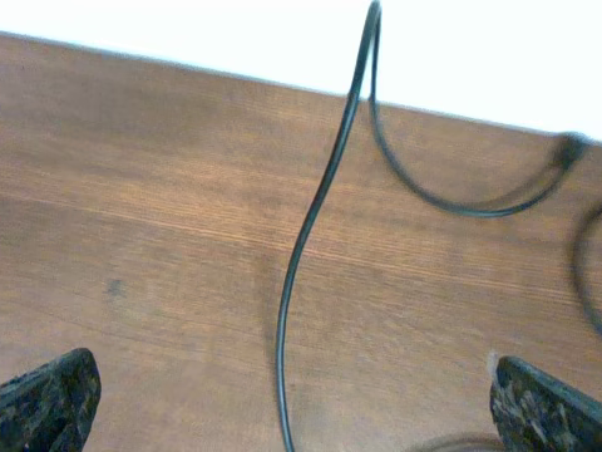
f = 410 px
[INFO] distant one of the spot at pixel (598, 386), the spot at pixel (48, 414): the spot at pixel (598, 386)
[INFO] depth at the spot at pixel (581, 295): 12.7 inches
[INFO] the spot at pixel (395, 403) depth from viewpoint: 11.7 inches
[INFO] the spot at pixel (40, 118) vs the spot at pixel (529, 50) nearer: the spot at pixel (529, 50)
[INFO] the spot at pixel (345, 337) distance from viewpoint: 12.1 inches
